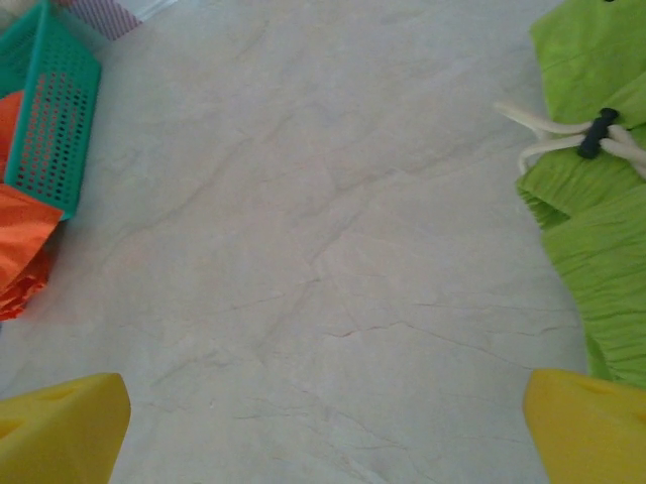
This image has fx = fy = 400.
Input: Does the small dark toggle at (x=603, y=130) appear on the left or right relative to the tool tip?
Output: Right, judging by the image.
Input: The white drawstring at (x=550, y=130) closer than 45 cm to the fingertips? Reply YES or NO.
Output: YES
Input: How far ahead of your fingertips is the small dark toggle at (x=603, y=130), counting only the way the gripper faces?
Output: Something like 12.4 cm.
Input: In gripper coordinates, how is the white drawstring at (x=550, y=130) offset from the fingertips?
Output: Go 11.9 cm right, 3.5 cm up and 14.2 cm forward.
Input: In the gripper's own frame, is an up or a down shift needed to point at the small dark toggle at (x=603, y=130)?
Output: It's up in the gripper's frame.
